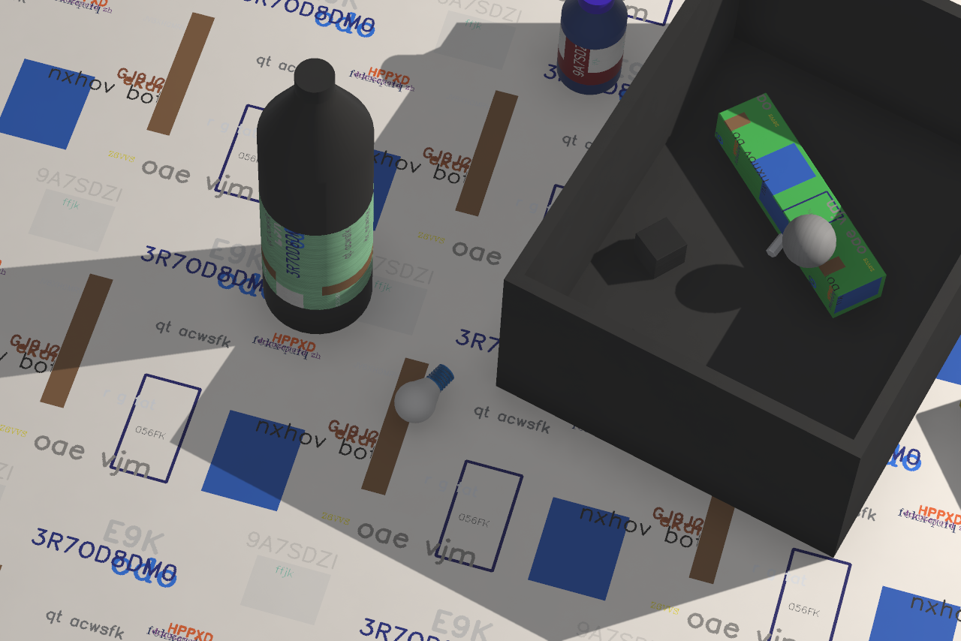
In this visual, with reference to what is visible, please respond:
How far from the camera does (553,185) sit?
2958 mm

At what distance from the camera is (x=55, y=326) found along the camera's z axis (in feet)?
9.45

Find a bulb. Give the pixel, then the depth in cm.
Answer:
(422, 395), 282.3 cm

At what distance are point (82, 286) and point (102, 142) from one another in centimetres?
13.6

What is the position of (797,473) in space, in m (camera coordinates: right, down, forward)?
(0.239, 0.115, 2.722)

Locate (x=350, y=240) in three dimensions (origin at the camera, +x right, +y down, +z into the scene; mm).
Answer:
(-99, -61, 2773)

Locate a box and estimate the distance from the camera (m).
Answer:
(796,196), 2.914 m

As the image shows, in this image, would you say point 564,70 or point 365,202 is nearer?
point 365,202

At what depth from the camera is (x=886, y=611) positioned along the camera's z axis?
9.123ft

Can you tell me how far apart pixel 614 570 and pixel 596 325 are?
21.0 centimetres

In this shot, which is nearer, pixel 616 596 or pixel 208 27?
pixel 616 596

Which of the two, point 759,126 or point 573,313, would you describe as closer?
point 573,313

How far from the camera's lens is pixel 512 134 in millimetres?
2981

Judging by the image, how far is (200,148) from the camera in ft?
9.72

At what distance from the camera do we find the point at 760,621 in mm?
2773

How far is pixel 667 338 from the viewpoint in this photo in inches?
113.70

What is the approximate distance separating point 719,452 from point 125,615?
0.47m

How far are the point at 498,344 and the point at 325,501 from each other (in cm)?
19.5

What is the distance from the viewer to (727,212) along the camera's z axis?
9.670 feet
